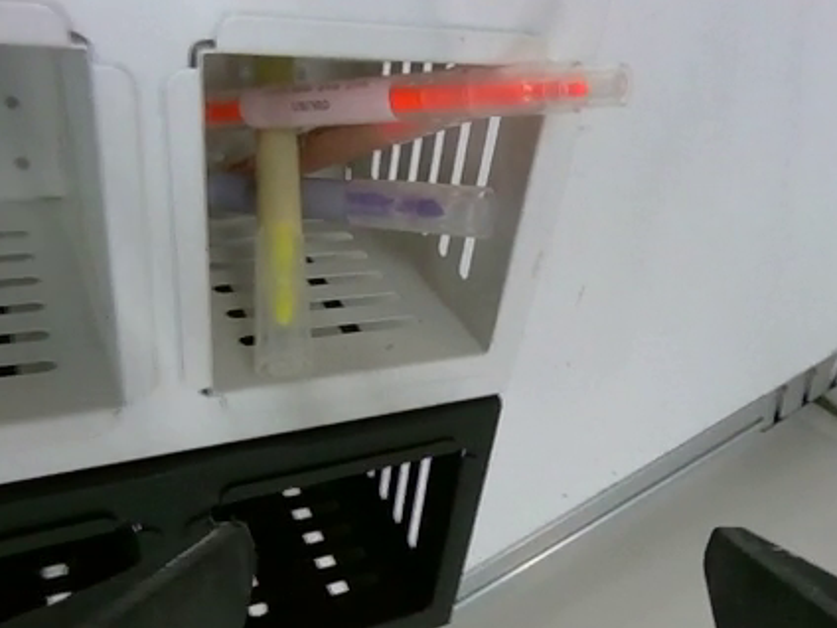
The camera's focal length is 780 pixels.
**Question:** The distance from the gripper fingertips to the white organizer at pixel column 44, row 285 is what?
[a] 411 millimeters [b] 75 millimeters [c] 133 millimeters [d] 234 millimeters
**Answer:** [c] 133 millimeters

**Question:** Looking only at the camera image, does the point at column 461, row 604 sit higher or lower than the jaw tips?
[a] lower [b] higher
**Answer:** [a] lower

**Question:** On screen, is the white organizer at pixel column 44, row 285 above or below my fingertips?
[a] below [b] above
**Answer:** [b] above

